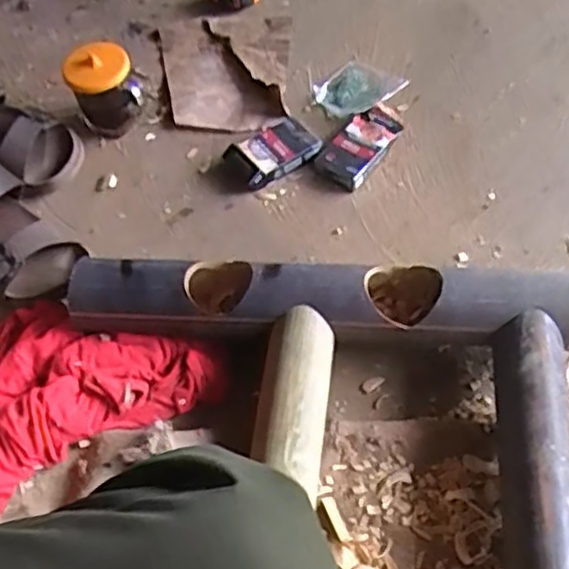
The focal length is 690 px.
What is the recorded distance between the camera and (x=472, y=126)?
0.863 meters

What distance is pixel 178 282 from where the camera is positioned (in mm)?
665

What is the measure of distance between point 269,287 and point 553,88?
1.603ft

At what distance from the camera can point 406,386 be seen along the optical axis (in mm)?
672

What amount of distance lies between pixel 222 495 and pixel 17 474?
15.22 inches

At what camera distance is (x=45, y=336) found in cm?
70.1

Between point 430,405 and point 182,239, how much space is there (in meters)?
0.333

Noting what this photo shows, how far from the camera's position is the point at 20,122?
2.727ft

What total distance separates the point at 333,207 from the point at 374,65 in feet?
0.756

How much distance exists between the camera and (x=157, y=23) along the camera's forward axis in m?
0.962

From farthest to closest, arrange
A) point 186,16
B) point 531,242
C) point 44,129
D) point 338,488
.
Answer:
point 186,16 > point 44,129 > point 531,242 > point 338,488

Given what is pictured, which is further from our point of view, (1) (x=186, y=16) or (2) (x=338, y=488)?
(1) (x=186, y=16)

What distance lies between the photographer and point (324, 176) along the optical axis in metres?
0.819

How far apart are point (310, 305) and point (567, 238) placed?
1.026 feet

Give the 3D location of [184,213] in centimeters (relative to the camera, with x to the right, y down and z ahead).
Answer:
(-11.6, -8.0, 80.9)

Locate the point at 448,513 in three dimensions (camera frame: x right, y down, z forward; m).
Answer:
(0.145, 0.203, 0.595)

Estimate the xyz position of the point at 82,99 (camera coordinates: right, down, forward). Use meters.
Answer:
(-0.242, -0.220, 0.847)

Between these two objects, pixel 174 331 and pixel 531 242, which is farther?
pixel 531 242

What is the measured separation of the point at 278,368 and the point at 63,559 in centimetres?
33.3

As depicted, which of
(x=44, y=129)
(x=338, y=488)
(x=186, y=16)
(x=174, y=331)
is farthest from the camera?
(x=186, y=16)

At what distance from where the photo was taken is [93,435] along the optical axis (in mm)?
649

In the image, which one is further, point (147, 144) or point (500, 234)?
point (147, 144)

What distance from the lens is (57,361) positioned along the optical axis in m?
0.677
